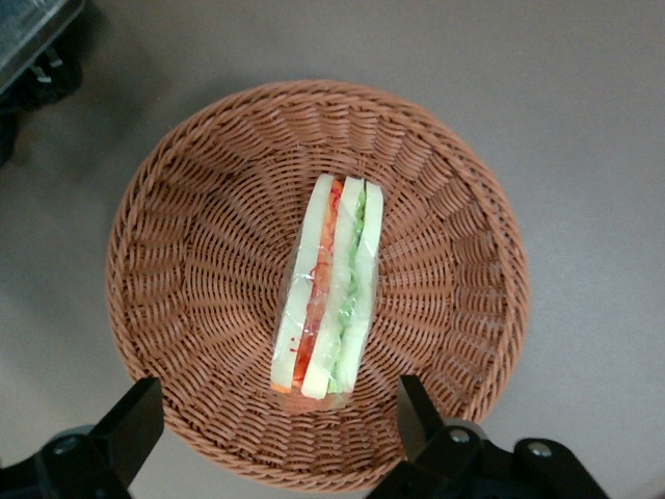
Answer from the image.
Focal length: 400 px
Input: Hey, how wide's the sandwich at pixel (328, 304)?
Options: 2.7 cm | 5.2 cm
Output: 5.2 cm
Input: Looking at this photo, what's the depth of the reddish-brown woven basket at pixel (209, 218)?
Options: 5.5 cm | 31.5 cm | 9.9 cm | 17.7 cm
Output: 31.5 cm
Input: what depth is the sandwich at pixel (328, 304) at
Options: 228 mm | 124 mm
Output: 228 mm
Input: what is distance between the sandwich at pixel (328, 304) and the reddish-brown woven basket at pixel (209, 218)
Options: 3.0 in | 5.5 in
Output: 5.5 in
